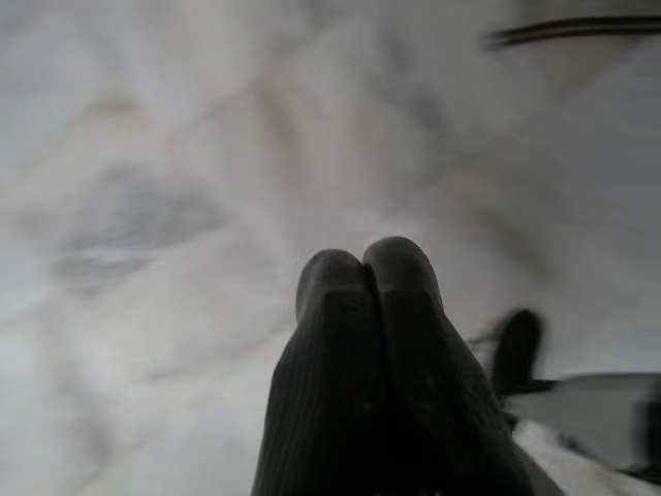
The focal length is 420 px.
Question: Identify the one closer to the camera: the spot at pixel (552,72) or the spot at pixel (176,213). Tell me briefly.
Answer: The spot at pixel (176,213) is closest.

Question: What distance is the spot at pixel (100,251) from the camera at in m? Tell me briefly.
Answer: It's about 0.605 meters away.

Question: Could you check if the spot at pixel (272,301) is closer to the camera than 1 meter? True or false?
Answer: true

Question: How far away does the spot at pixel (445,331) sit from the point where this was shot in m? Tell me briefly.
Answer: The depth is 0.066 meters.

